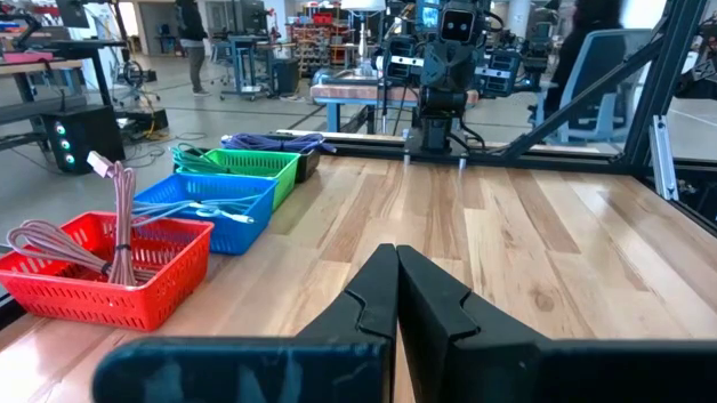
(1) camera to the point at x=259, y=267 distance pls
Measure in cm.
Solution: 41.1 cm.
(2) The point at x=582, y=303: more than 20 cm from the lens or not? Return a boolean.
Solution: True
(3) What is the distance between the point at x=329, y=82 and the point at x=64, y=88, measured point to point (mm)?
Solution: 3037 mm.
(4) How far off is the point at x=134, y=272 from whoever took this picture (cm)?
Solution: 37.6 cm.
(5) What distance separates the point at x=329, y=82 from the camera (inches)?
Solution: 74.2 in.
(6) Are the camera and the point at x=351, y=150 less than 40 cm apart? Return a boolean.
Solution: False
